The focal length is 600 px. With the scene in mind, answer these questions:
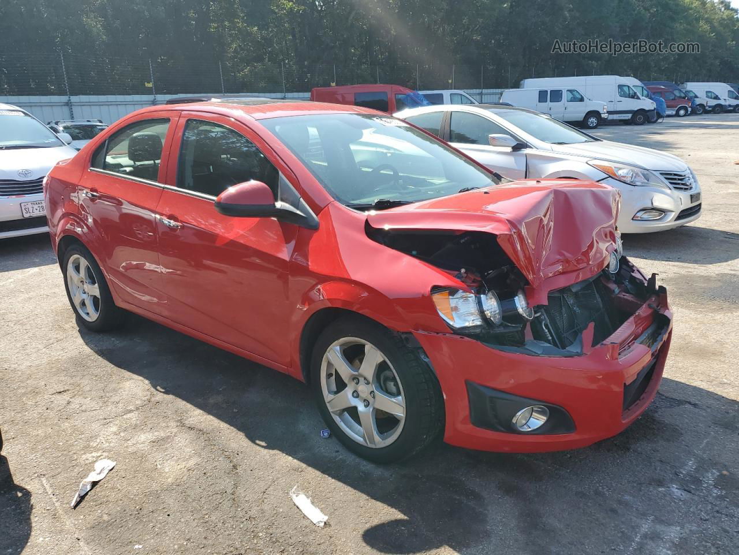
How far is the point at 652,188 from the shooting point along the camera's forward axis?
22.2ft

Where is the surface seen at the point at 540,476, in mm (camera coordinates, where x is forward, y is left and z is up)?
(2832, -800, -930)

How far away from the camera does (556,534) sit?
244cm

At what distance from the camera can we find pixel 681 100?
3581 cm

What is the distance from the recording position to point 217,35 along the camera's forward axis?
32.0 metres

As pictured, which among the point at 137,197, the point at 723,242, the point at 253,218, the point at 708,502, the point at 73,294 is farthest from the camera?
the point at 723,242

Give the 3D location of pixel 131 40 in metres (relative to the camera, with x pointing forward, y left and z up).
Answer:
(29.64, 11.69, 11.61)

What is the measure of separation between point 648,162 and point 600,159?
58 centimetres

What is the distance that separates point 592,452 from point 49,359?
141 inches

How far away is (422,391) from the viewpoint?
8.56 ft

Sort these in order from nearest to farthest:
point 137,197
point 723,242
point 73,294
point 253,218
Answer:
point 253,218 < point 137,197 < point 73,294 < point 723,242

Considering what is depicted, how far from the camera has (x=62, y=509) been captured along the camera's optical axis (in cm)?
271

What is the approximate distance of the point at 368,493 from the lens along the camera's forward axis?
273 centimetres

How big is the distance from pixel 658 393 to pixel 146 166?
3.47m

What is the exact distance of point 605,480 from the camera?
9.11 ft

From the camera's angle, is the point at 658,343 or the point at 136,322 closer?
the point at 658,343

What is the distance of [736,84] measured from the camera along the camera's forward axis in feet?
203

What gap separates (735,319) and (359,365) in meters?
3.34

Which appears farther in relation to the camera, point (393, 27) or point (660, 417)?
point (393, 27)

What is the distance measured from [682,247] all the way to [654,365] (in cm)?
449

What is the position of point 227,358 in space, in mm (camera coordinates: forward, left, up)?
(4203, 987, -561)

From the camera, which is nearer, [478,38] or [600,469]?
[600,469]

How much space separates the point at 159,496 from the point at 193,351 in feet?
5.42
